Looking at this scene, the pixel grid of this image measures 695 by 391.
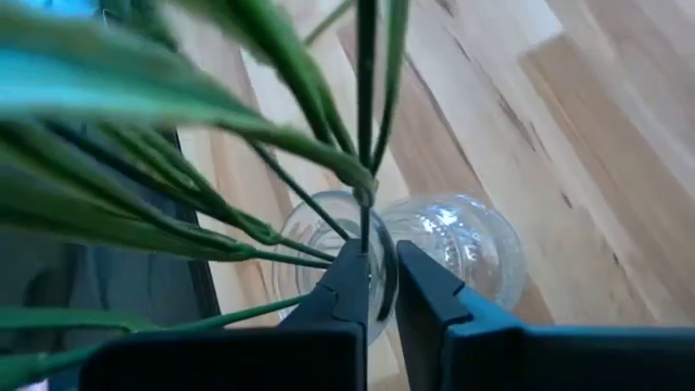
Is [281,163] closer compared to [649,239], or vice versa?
[649,239]

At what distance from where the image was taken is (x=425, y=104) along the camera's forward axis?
0.821 feet

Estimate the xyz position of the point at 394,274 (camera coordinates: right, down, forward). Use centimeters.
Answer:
(1.1, 2.1, 9.7)

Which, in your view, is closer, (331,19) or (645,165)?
(645,165)

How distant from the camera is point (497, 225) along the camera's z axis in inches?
8.53

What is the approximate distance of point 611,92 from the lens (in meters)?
0.205

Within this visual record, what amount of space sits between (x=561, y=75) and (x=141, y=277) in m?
0.510

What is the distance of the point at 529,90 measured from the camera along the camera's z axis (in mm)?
224

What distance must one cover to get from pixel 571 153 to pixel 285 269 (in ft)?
0.698

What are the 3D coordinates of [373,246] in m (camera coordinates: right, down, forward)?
(0.005, 0.014, 0.105)

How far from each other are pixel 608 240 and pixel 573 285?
0.031 meters

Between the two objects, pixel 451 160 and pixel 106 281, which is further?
pixel 106 281

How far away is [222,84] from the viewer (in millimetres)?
333

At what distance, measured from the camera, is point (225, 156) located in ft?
1.048

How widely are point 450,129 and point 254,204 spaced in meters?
0.168

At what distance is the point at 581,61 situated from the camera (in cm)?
21.4

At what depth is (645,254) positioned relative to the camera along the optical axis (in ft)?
0.618

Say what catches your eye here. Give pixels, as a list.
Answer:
- clear glass vase [445,255]
